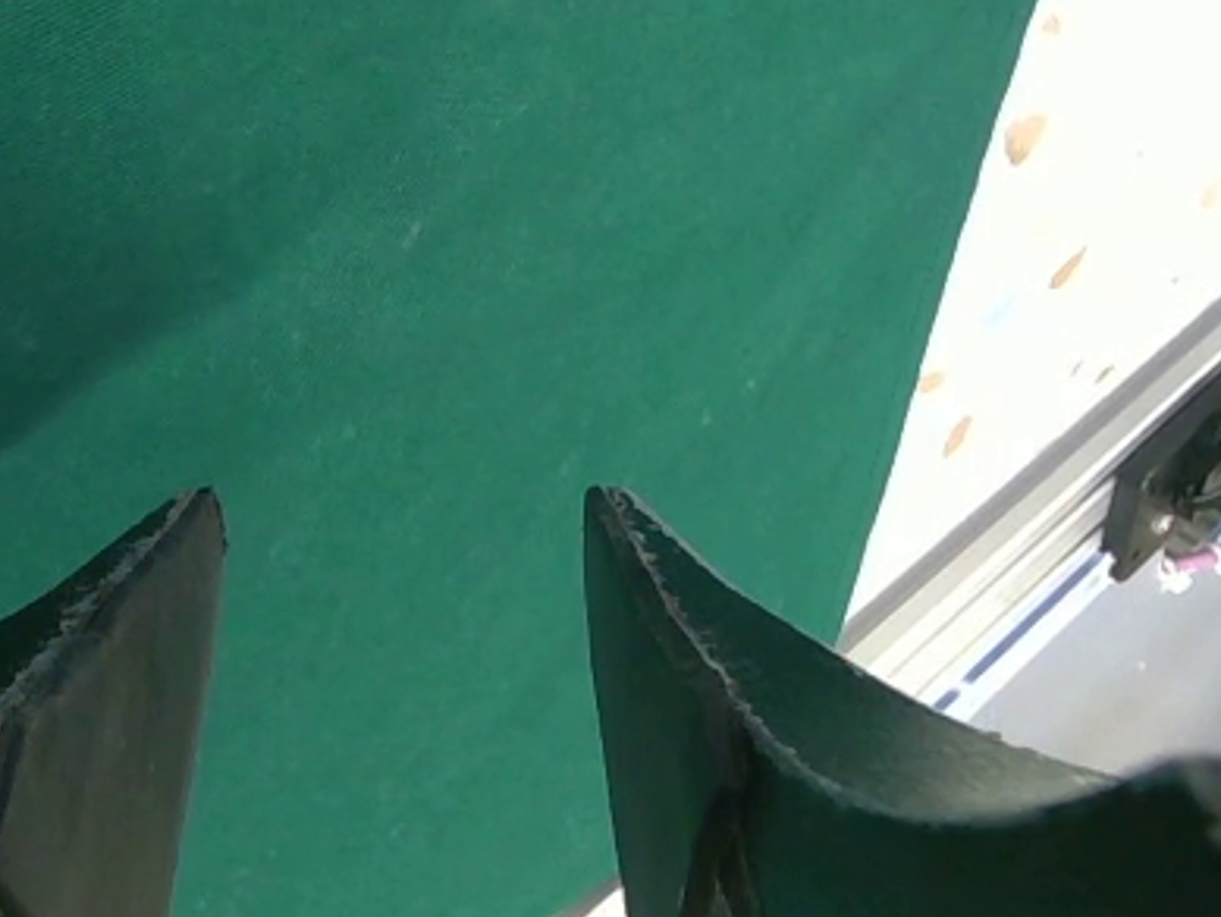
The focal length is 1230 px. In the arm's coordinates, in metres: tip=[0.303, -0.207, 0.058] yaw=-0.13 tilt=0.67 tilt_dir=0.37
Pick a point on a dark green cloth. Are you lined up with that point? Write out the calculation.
Dark green cloth: at (92, 29)
Where the gripper would land if lowered straight down: (244, 340)
Error right in the picture ~ -0.016 m
Error up in the picture ~ 0.049 m
Picture right, in the arm's axes = (cos(yaw), sin(yaw)) = (cos(-0.13), sin(-0.13)) = (0.992, -0.130)
Picture up, in the arm's axes = (-sin(yaw), cos(yaw)) = (0.130, 0.992)
Move = error right * picture right + error up * picture up = -0.016 * (0.992, -0.130) + 0.049 * (0.130, 0.992) = (-0.010, 0.051) m
Goal = tip + move = (0.303, -0.207) + (-0.010, 0.051) = (0.293, -0.156) m
Length of the move = sqrt((-0.010)**2 + 0.051**2) = 0.052 m
Lined up (within 0.02 m)? 0.052 >= 0.02, so no
